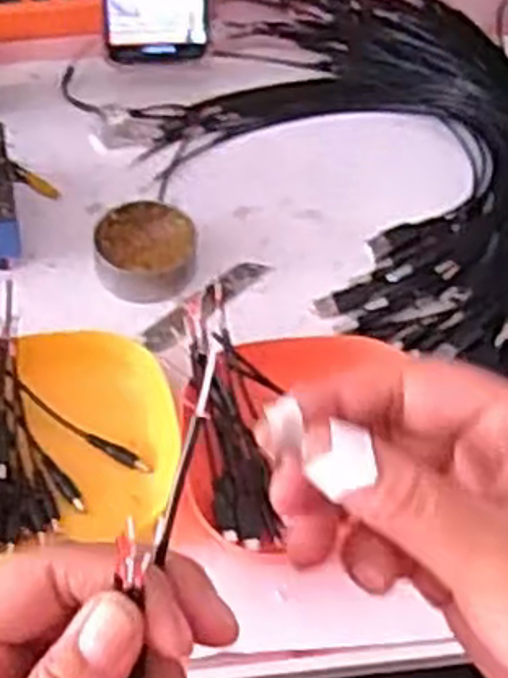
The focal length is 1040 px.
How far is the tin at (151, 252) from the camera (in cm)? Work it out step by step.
Endpoints: (93, 251), (196, 251)
Actual size ≈ 6.5 cm
Size in pixels = 196 - 93 = 103 px
Depth = focal length * actual size / size in pixels = 1040 * 6.5 / 103 = 65.6 cm
